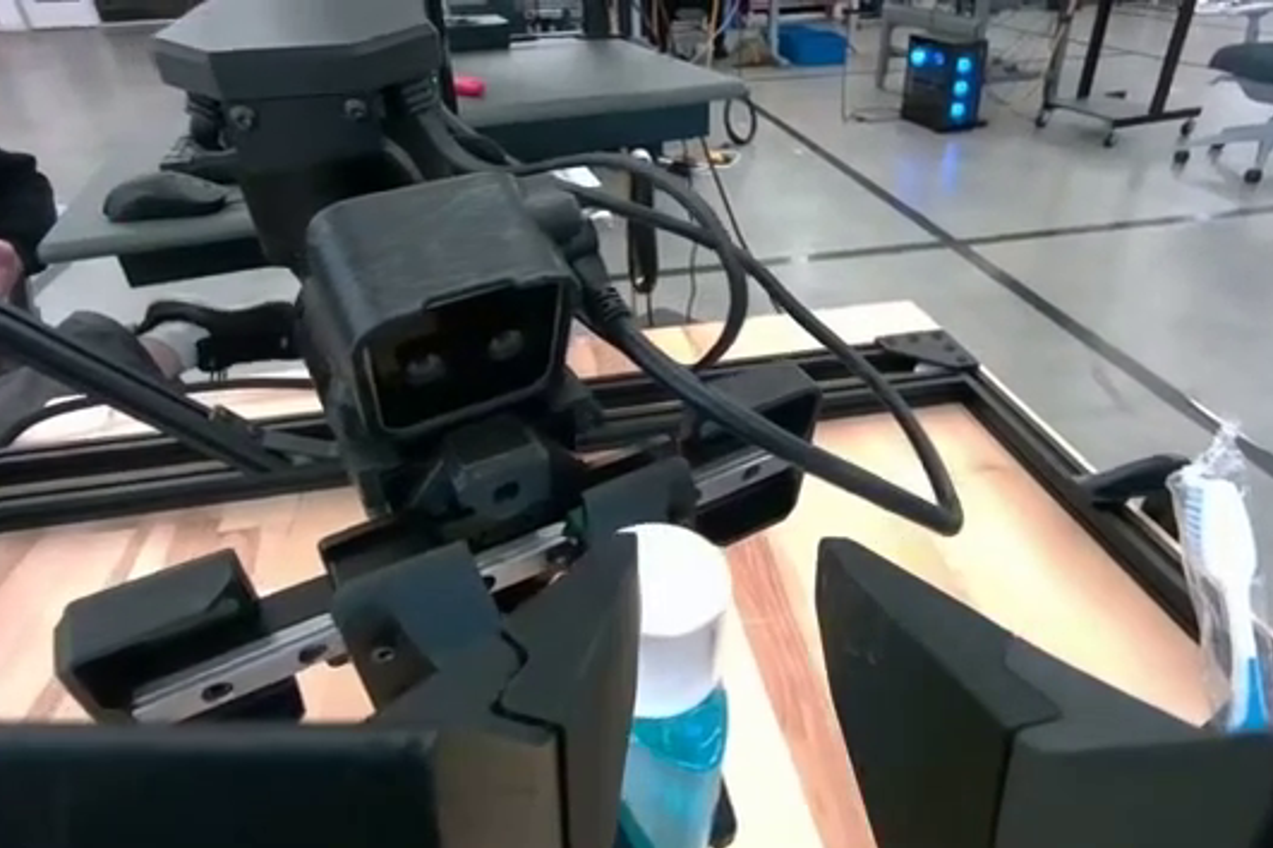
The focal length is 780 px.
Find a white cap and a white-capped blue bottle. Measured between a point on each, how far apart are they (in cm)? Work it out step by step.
White cap: at (684, 566), depth ≈ 11.8 cm
White-capped blue bottle: at (672, 774), depth ≈ 12.4 cm
Gap in the image plane ≈ 3.4 cm
Depth gap = 12.4 - 11.8 = 0.6 cm
Straight-line distance = √(gap in the image plane² + depth gap²) = √(3.4² + 0.6²) = 3.5 cm
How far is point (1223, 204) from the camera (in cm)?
335.6
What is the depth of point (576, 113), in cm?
87.9
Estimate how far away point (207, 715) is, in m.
0.171
